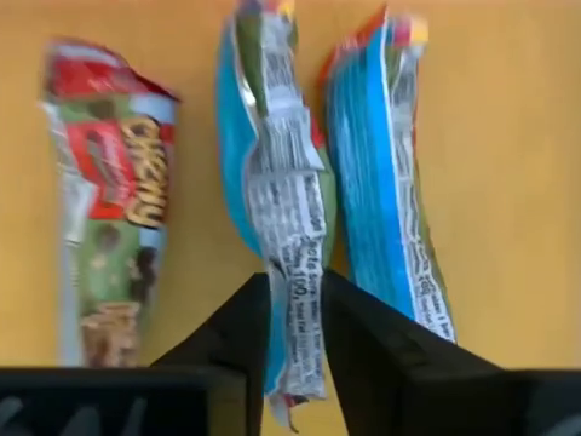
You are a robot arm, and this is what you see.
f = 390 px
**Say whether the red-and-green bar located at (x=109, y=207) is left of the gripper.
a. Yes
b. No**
a. Yes

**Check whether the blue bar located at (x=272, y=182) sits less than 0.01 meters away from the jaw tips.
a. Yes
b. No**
b. No

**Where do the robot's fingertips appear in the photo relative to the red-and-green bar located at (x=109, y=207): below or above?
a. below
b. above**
a. below

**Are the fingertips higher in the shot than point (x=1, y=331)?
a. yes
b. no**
a. yes

